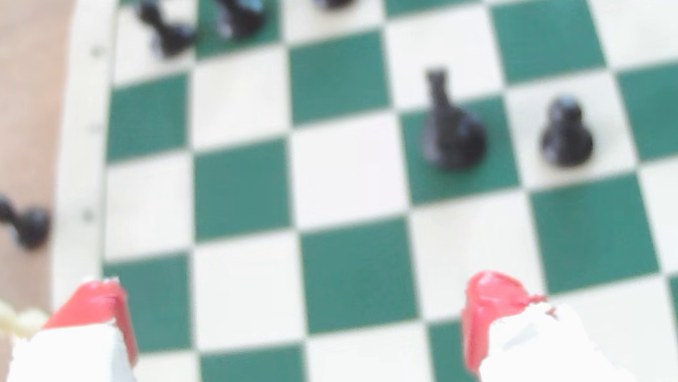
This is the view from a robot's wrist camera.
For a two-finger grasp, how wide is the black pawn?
1.5 cm

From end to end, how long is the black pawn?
2.1 cm

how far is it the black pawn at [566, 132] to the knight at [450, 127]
3.4 cm

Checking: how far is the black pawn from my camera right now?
23.7 cm

